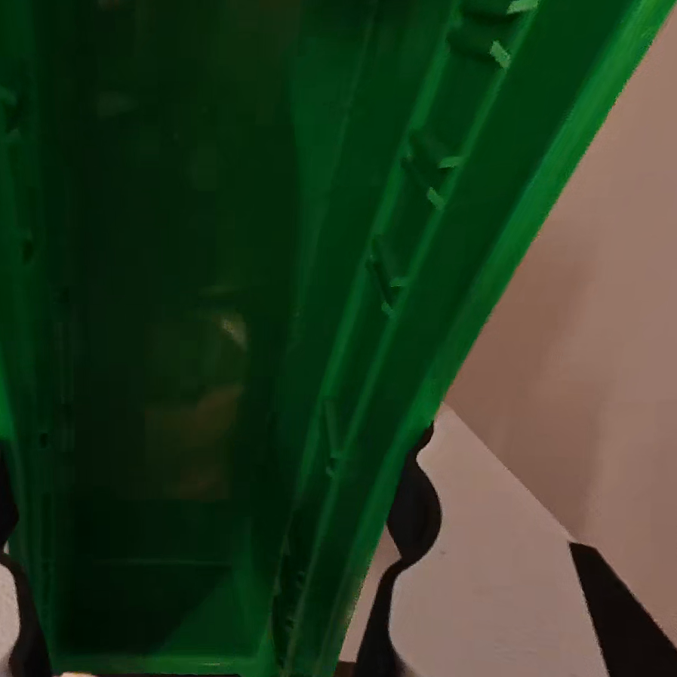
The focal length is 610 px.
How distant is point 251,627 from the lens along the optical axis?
21.4 cm

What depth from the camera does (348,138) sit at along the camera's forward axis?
181 mm

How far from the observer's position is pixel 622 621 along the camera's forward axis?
80mm

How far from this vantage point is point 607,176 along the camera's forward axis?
46.3cm

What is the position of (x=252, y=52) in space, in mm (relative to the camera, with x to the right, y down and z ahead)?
(-26, -72, 171)

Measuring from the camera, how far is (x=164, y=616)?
20.8 cm

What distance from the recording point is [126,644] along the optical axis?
19.5 cm

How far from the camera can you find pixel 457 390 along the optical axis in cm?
48.1

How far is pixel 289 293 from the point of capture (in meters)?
0.202

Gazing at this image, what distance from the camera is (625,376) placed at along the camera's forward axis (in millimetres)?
487
